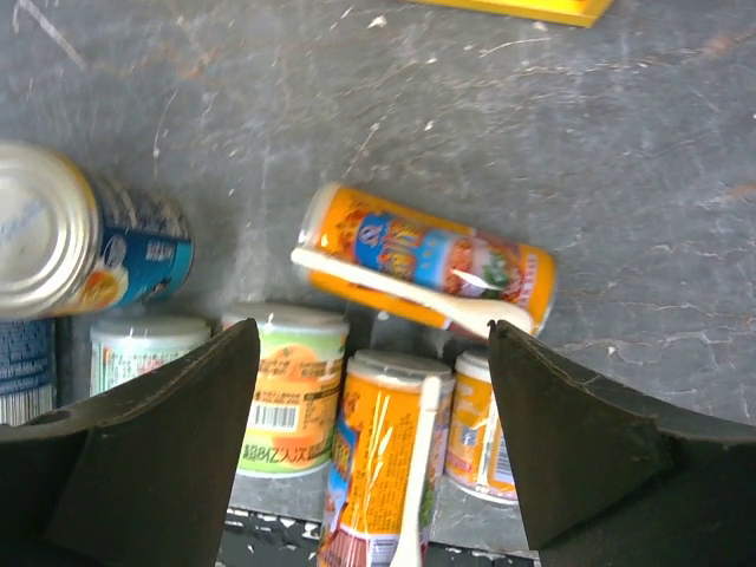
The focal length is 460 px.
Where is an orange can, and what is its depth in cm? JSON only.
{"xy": [478, 469], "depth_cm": 25.7}
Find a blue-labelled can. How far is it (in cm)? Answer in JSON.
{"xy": [90, 242], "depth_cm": 21.3}
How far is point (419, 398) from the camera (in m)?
0.252
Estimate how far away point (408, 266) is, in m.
0.252
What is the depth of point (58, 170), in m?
0.213
